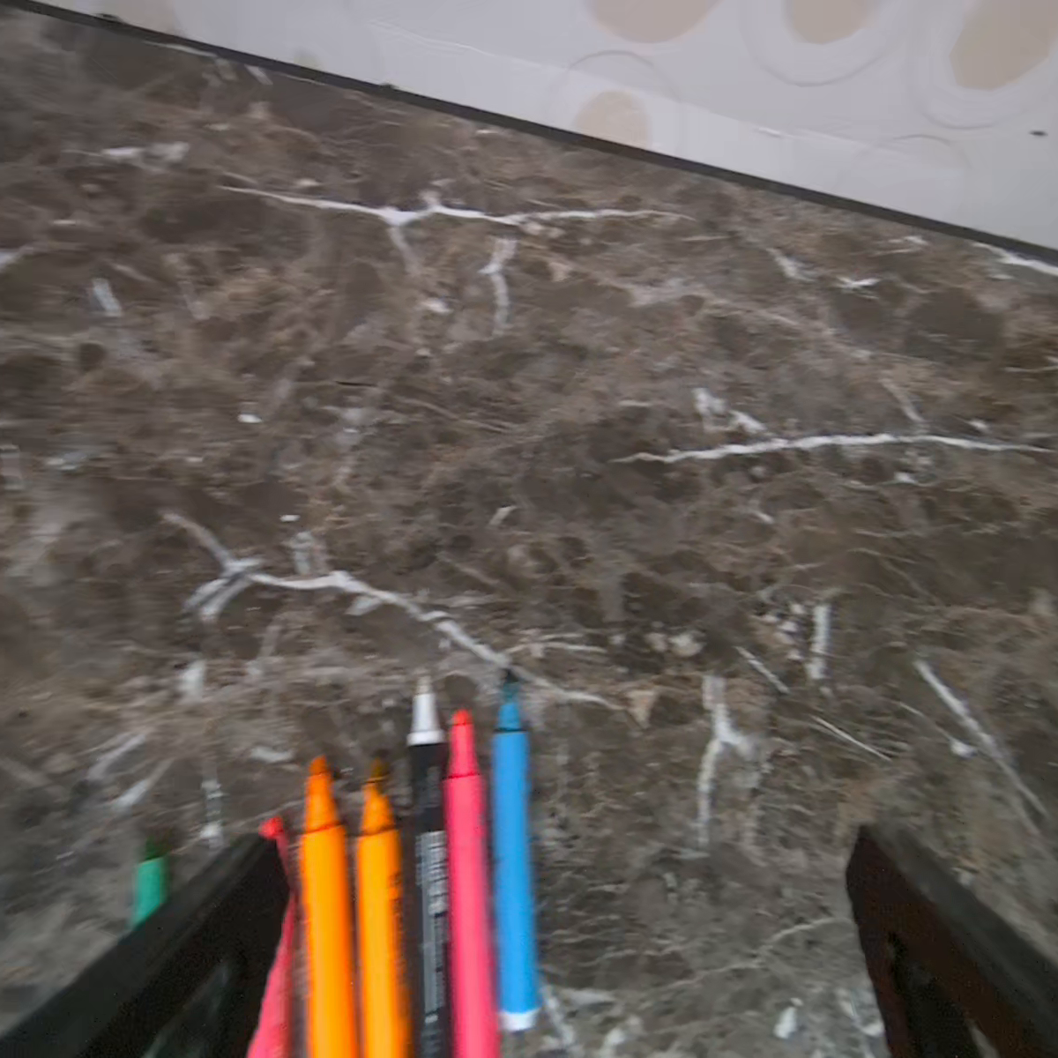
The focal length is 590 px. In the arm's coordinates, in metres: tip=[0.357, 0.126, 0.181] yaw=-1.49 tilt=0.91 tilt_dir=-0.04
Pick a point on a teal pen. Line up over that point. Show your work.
Teal pen: at (512, 843)
Spot straight below the gripper: (508, 838)
Offset right in the image ≈ 0.002 m
Offset up in the image ≈ -0.001 m
Image right, in the arm's axes = (cos(yaw), sin(yaw)) = (cos(-1.49), sin(-1.49)) = (0.081, -0.997)
Image up, in the arm's axes = (-sin(yaw), cos(yaw)) = (0.997, 0.081)
Move = offset right · image right + offset up · image up = 0.002 · (0.081, -0.997) + (-0.001) · (0.997, 0.081) = (-0.001, -0.002) m
Target = tip + move = (0.357, 0.126) + (-0.001, -0.002) = (0.356, 0.124) m
Length of the move = √((-0.001)² + (-0.002)²) = 0.002 m
Lined up before the move (within 0.02 m)? 0.002 < 0.02, so yes
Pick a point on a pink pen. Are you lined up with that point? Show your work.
Pink pen: at (465, 791)
Spot straight below the gripper: (508, 838)
Offset right in the image ≈ -0.018 m
Offset up in the image ≈ 0.016 m
Image right, in the arm's axes = (cos(yaw), sin(yaw)) = (cos(-1.49), sin(-1.49)) = (0.081, -0.997)
Image up, in the arm's axes = (-sin(yaw), cos(yaw)) = (0.997, 0.081)
Move = offset right · image right + offset up · image up = -0.018 · (0.081, -0.997) + 0.016 · (0.997, 0.081) = (0.014, 0.019) m
Target = tip + move = (0.357, 0.126) + (0.014, 0.019) = (0.371, 0.145) m
Length of the move = √(0.014² + 0.019²) = 0.024 m
Lined up (within 0.02 m)? 0.024 ≥ 0.02, so no
